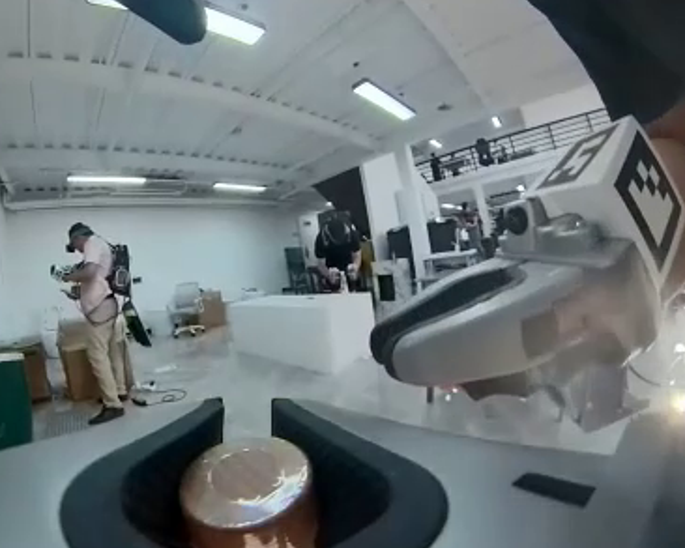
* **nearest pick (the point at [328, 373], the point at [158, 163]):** The point at [328, 373]
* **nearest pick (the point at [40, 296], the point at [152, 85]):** The point at [152, 85]
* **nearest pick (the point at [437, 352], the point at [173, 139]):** The point at [437, 352]
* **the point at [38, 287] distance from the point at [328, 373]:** 15.2 ft
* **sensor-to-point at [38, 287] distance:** 9.1 ft
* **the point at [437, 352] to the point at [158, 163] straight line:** 15.5 ft
